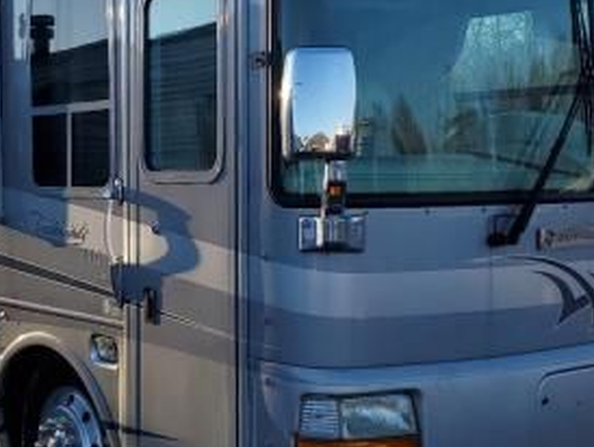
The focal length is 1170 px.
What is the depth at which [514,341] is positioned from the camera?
4.10 m

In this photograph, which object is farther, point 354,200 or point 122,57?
point 122,57

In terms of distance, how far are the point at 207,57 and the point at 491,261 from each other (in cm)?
120

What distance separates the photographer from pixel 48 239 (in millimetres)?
4954

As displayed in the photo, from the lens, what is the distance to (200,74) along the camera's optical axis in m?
4.12

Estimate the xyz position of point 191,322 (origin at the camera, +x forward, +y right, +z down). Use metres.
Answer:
(4.16, -0.38, 0.35)

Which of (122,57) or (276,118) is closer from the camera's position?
(276,118)

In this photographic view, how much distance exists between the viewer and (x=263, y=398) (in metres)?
3.86

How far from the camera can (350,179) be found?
150 inches

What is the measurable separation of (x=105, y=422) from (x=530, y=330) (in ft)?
5.62

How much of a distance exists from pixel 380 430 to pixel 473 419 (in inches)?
14.1

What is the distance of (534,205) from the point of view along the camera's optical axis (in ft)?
13.5

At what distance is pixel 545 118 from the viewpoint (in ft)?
14.0

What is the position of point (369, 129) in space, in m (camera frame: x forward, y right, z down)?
(3.86, 0.24, -0.31)

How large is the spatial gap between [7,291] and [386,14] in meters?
2.36

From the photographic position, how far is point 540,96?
4.24m

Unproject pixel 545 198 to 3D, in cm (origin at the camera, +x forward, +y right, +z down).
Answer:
(420, 87, -9)

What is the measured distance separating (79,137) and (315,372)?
1624mm

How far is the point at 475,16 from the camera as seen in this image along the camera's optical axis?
4092mm

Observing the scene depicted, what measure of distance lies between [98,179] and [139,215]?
1.18 ft
